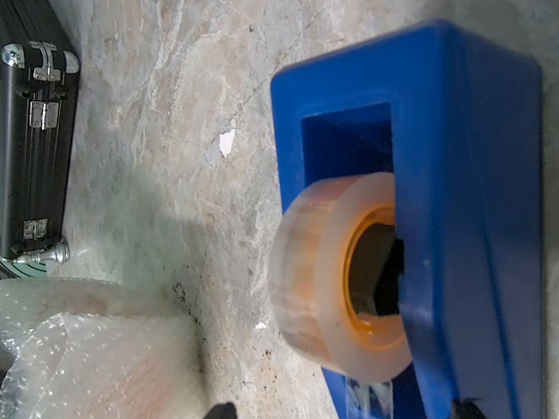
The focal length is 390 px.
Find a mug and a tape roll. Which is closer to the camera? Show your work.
Mug: pixel (137, 402), depth ≈ 24.2 cm
Tape roll: pixel (308, 271), depth ≈ 8.7 cm
Comparison: 8.7 < 24.2
Closer: tape roll
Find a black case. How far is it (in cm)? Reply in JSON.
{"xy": [23, 105], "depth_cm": 39.9}
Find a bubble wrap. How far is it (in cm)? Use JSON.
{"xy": [83, 336], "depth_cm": 21.1}
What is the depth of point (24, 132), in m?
0.417
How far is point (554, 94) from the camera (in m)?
0.127
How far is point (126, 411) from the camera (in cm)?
23.7
